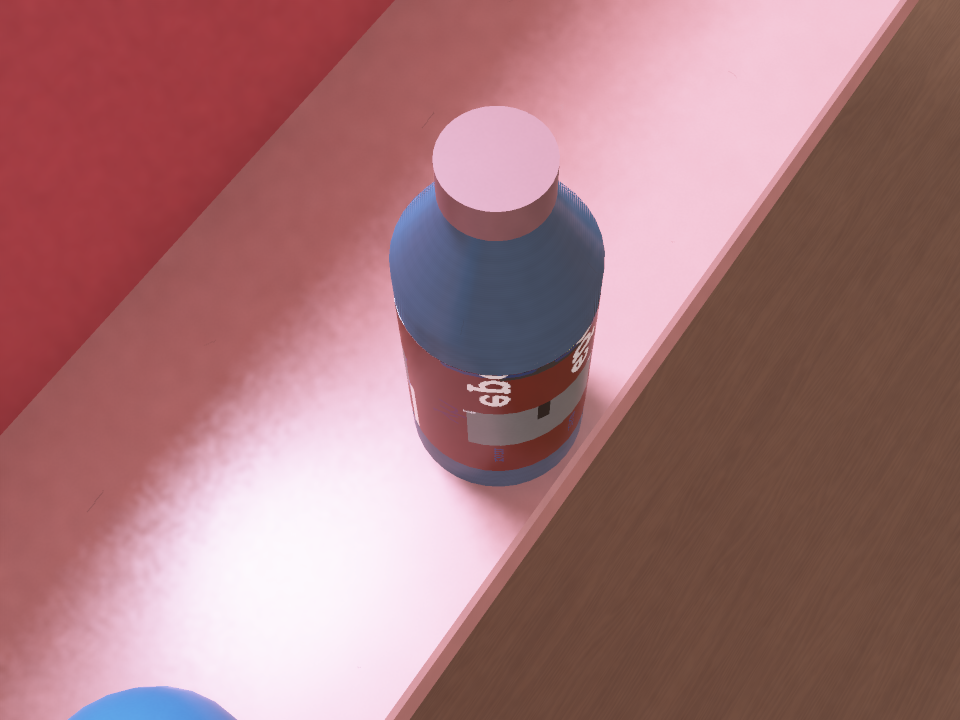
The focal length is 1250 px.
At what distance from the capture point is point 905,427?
1287mm

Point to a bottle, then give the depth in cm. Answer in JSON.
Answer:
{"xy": [497, 300], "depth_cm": 31.4}

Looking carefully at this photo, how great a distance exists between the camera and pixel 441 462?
16.34 inches

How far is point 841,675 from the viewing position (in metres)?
1.181

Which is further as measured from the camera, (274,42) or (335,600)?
(274,42)

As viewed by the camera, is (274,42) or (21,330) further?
(274,42)

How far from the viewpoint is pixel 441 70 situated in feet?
1.607

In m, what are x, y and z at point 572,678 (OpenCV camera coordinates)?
(0.087, 0.301, 1.183)

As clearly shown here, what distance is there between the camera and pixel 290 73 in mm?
465

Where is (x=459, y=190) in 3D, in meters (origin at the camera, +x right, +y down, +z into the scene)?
(-0.005, -0.039, 0.291)

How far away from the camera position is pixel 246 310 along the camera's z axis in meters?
0.446

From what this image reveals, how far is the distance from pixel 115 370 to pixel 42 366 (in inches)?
0.95

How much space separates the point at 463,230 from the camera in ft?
0.984

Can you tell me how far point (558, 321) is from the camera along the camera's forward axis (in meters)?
0.323

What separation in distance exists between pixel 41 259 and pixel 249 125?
0.330 ft

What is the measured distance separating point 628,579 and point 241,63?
881mm

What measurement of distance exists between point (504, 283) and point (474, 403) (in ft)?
0.180

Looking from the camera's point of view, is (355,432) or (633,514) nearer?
(355,432)
